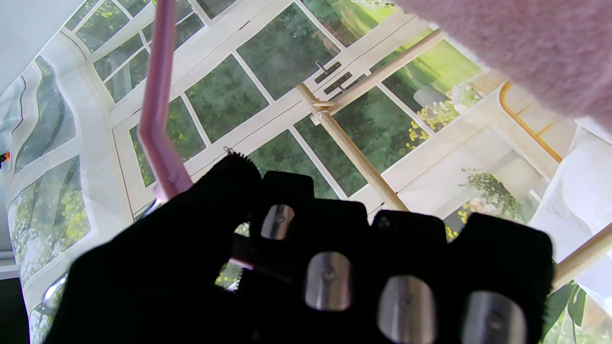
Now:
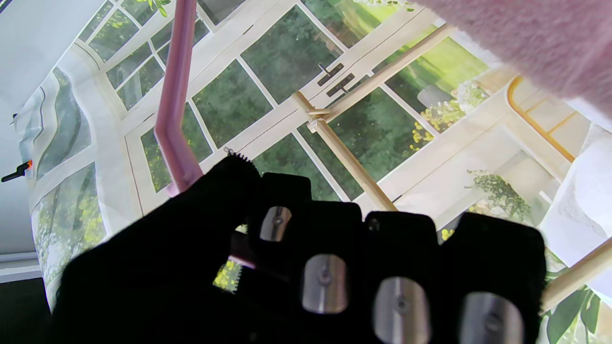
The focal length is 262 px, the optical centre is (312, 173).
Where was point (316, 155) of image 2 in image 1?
[313, 152]
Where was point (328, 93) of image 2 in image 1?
[325, 91]
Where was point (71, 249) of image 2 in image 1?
[52, 245]
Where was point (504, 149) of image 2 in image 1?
[496, 149]
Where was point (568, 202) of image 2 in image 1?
[556, 200]
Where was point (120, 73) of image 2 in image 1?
[108, 64]
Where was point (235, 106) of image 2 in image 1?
[230, 101]
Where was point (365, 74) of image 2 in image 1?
[362, 73]
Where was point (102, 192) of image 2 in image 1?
[86, 186]
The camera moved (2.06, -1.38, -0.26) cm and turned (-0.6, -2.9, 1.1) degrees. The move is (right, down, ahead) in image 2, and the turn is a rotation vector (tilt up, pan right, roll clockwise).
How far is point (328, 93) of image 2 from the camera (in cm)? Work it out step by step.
In image 1: (325, 91)
Lens distortion: small
Without the rotation = (325, 91) rotated by (0.6, 2.9, -1.1) degrees = (337, 87)
Shift in x = 337 - 328 = 9 px, too small to triangulate
Estimated depth ≈ 59.2 cm
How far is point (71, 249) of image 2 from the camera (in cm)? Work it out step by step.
In image 1: (52, 245)
Lens distortion: small
Without the rotation = (52, 245) rotated by (0.6, 2.9, -1.1) degrees = (79, 243)
Shift in x = 79 - 71 = 8 px, too small to triangulate
Estimated depth ≈ 62.7 cm
